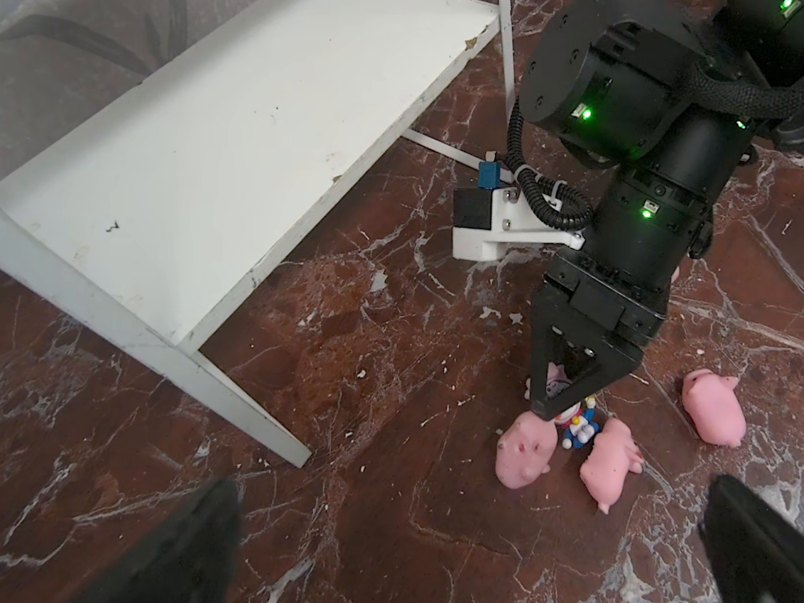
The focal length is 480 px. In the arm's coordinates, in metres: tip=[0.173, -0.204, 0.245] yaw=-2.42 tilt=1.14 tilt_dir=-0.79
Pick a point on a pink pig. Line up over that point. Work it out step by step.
Pink pig: at (618, 456)
Spot straight below the gripper: (517, 592)
Error right in the picture ≈ 0.067 m
Error up in the picture ≈ 0.061 m
Picture right, in the arm's axes = (cos(yaw), sin(yaw)) = (cos(-2.42), sin(-2.42)) = (-0.751, -0.661)
Picture up, in the arm's axes = (-sin(yaw), cos(yaw)) = (0.661, -0.751)
Move = error right × picture right + error up × picture up = 0.067 × (-0.751, -0.661) + 0.061 × (0.661, -0.751) = (-0.010, -0.090) m
Target = tip + move = (0.173, -0.204) + (-0.010, -0.090) = (0.163, -0.294) m
Distance to move = √((-0.010)² + (-0.090)²) = 0.091 m
Already lined up (within 0.02 m)? 0.091 ≥ 0.02, so no
